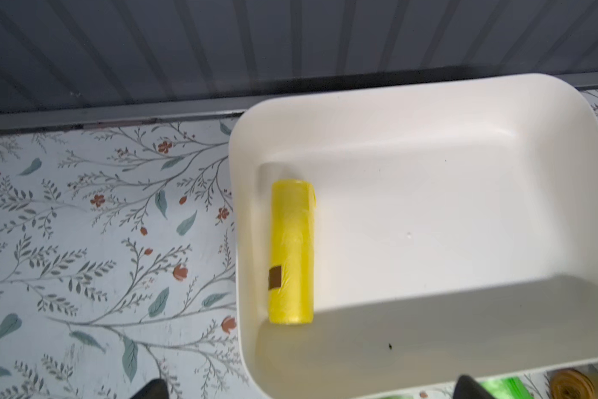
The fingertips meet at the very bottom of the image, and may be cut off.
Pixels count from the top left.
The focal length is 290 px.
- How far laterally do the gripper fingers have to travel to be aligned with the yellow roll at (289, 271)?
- 16 millimetres left
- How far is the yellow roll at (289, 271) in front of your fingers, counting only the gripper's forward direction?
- 157 millimetres
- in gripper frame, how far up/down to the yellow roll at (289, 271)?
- 63 millimetres down
